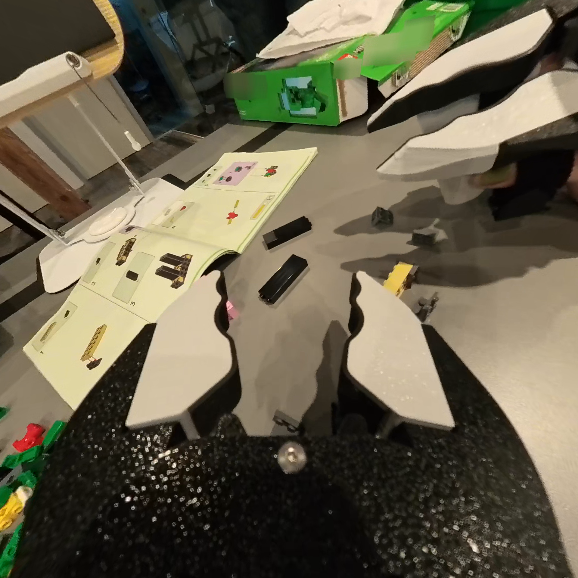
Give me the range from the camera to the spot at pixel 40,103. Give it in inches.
10.4 inches
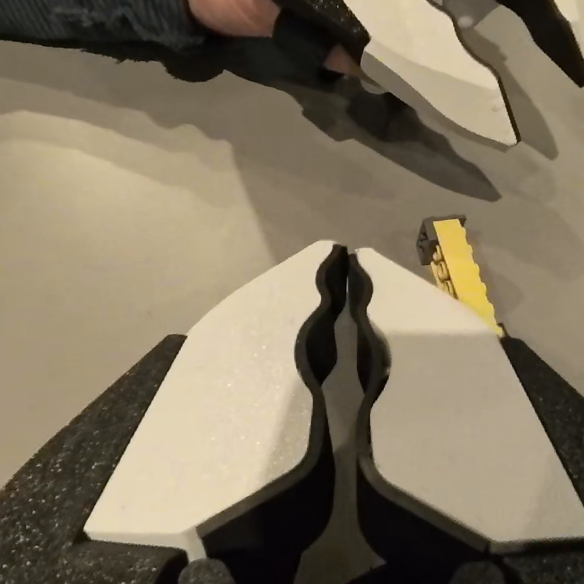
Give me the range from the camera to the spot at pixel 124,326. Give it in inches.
7.4 inches
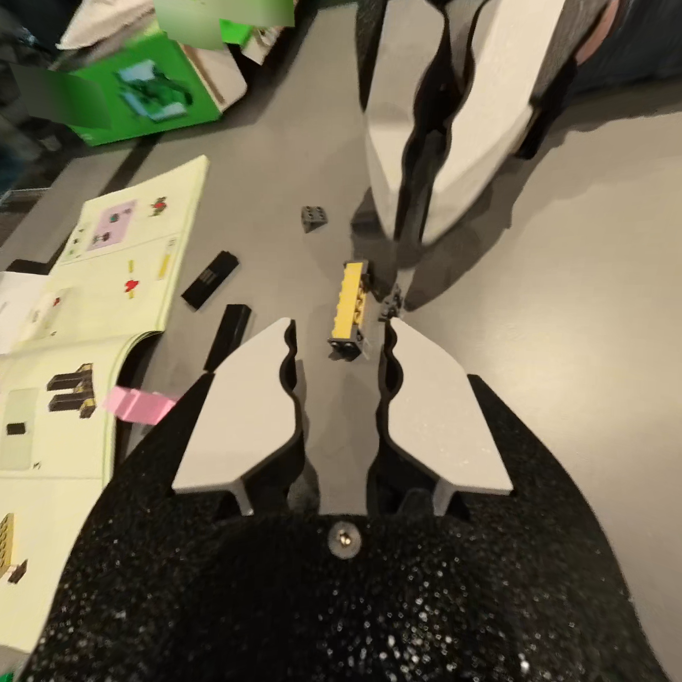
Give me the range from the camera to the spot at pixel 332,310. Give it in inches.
7.1 inches
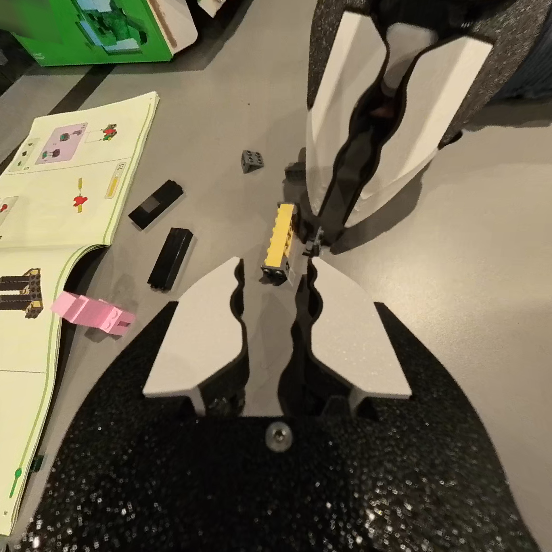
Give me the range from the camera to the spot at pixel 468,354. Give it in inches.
4.9 inches
